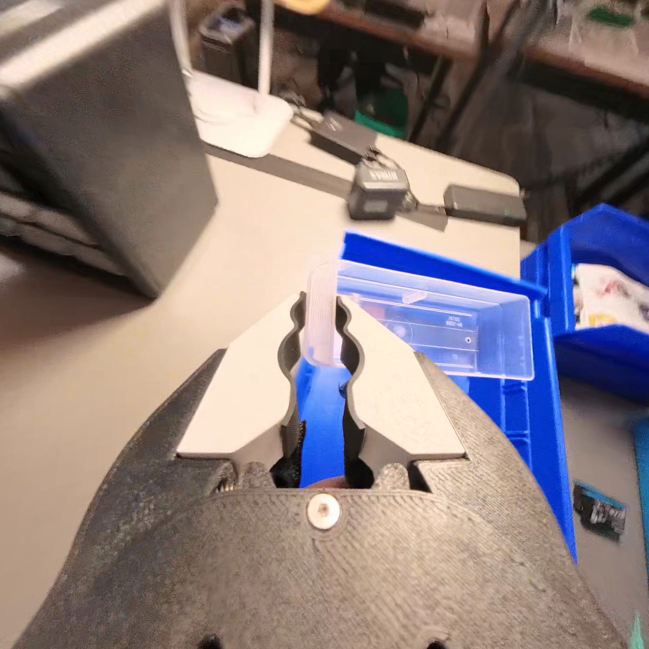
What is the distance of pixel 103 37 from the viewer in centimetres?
17.2

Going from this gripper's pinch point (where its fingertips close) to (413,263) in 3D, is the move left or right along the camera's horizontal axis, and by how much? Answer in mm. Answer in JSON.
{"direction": "right", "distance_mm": 95}

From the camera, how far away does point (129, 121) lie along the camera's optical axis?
0.21 m

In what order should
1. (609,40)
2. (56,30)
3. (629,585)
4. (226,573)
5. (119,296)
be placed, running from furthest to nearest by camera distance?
(609,40) → (629,585) → (119,296) → (56,30) → (226,573)

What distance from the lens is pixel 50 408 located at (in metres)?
0.26

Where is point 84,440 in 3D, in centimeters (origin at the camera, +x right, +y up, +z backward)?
(-22.7, -11.0, -25.8)

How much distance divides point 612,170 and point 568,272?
201.3cm

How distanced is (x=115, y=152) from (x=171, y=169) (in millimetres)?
66

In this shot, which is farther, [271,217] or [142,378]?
[271,217]

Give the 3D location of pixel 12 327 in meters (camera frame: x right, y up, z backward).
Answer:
(-0.332, -0.003, -0.289)

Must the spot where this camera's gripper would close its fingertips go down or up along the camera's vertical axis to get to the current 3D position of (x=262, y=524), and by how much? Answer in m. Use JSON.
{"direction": "down", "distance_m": 0.050}

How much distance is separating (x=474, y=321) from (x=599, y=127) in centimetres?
357.6

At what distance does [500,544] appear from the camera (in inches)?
1.86

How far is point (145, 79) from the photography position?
0.681 ft

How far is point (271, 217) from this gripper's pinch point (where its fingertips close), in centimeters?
29.2

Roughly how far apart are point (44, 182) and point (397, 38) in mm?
1563

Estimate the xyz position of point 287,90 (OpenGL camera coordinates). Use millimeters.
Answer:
(-268, 1712, -1988)

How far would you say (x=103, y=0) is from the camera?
0.583 feet

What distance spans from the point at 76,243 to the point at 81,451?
198 mm

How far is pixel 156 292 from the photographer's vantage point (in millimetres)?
306

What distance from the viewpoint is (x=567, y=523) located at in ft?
0.62

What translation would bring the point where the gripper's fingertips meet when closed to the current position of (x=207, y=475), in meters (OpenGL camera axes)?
(-0.024, -0.048, 0.093)

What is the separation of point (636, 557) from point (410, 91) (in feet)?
9.06

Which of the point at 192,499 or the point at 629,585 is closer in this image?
the point at 192,499

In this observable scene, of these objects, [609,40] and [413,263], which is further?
[609,40]

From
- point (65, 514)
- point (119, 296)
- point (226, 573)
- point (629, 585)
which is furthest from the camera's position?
point (629, 585)

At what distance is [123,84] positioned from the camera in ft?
0.63
